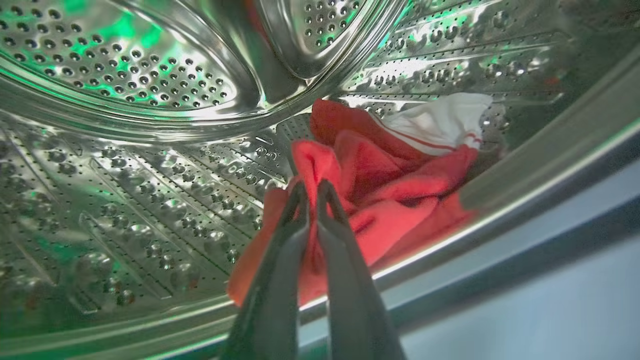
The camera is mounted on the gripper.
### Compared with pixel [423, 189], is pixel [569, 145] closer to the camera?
yes

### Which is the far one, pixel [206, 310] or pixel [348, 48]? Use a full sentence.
For pixel [206, 310] versus pixel [348, 48], the deeper object is pixel [348, 48].

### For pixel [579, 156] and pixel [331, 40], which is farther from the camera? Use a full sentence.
In this photo, of pixel [579, 156] and pixel [331, 40], the more distant one is pixel [331, 40].

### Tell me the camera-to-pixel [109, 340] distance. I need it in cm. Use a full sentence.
The estimated depth of pixel [109, 340] from the camera is 12.9 cm.

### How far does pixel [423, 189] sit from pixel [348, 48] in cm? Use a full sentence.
The estimated distance from pixel [423, 189] to pixel [348, 48] is 28.1 cm.

